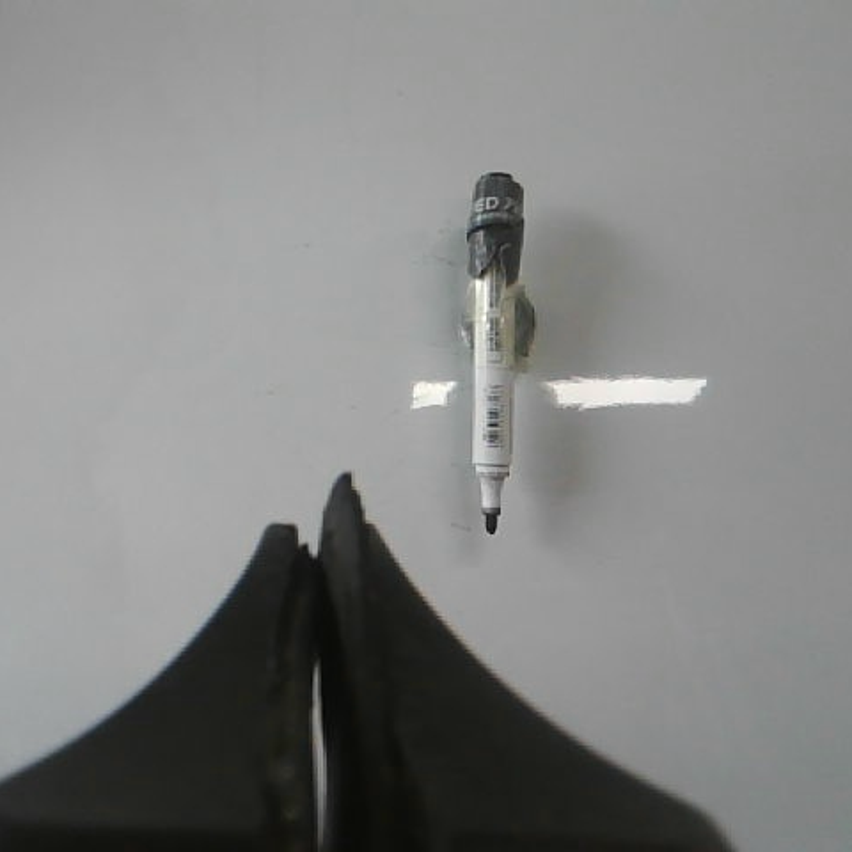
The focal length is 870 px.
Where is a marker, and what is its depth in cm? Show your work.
Pixel: (503, 315)
Edges: (498, 172), (505, 479)
Size in the image = sqrt((505 - 498)**2 + (479 - 172)**2) = 307 px
True size ~ 11.2 cm
Depth = focal length * true size / size in the image = 870 * 11.2 / 307 = 31.7 cm
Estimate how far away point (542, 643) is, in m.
0.346
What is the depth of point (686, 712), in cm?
34.2
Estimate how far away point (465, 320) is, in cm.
34.3
